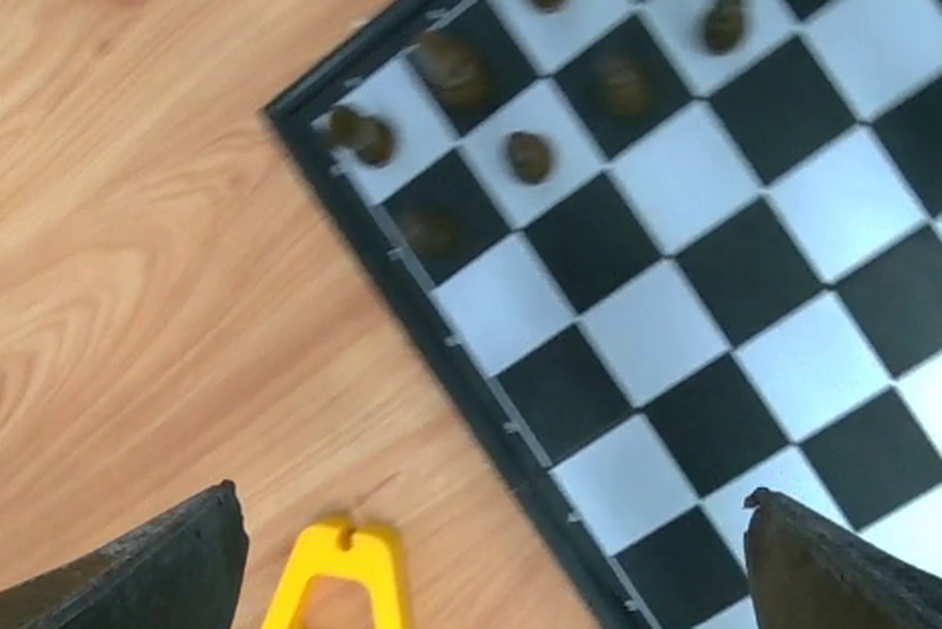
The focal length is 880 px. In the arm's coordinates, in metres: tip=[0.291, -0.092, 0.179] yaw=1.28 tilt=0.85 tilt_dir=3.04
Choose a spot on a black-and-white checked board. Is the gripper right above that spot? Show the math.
Black-and-white checked board: at (924, 286)
Going straight down, the gripper lands at: (587, 430)
Gap right in the image ≈ 0.103 m
Gap up in the image ≈ 0.047 m
Image right, in the arm's axes = (cos(yaw), sin(yaw)) = (cos(1.28), sin(1.28)) = (0.287, 0.958)
Image up, in the arm's axes = (-sin(yaw), cos(yaw)) = (-0.958, 0.287)
Move = gap right × image right + gap up × image up = 0.103 × (0.287, 0.958) + 0.047 × (-0.958, 0.287) = (-0.015, 0.112) m
Goal = tip + move = (0.291, -0.092) + (-0.015, 0.112) = (0.276, 0.020) m
Length of the move = √((-0.015)² + 0.112²) = 0.113 m
Lined up (within 0.02 m)? 0.113 ≥ 0.02, so no
